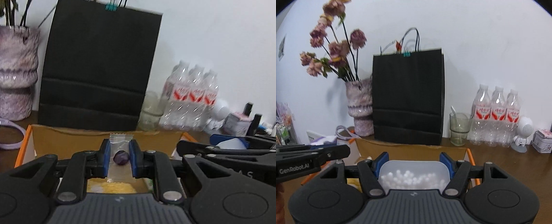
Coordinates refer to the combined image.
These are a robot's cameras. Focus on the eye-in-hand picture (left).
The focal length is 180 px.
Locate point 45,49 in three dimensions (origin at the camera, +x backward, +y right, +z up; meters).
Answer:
(-0.426, -0.254, 0.171)

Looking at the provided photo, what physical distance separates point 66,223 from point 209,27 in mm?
660

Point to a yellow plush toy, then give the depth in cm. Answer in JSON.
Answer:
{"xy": [114, 187], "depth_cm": 23.0}

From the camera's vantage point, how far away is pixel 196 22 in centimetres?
52.8

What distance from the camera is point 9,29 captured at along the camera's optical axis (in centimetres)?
28.8

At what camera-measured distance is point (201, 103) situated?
589mm

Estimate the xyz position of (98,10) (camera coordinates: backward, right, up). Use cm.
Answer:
(-36.1, -8.7, 23.4)

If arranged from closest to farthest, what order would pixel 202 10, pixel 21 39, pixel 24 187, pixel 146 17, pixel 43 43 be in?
pixel 24 187, pixel 21 39, pixel 146 17, pixel 43 43, pixel 202 10

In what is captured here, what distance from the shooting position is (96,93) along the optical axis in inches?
16.63

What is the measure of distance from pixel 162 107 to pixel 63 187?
0.52 metres

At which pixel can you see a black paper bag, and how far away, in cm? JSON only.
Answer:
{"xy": [100, 68], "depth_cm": 40.4}

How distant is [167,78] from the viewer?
0.58 m

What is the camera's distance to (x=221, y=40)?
57.9cm

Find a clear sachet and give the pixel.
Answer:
(120,156)

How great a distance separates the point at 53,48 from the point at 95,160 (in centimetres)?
34.6

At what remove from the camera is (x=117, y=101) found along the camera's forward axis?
441mm

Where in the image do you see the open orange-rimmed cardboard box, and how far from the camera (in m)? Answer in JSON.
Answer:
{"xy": [63, 143], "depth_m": 0.313}

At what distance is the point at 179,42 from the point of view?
0.54 metres

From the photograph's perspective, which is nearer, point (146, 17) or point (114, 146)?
point (114, 146)

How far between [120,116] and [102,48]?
17.4cm

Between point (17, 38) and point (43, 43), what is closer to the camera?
point (17, 38)
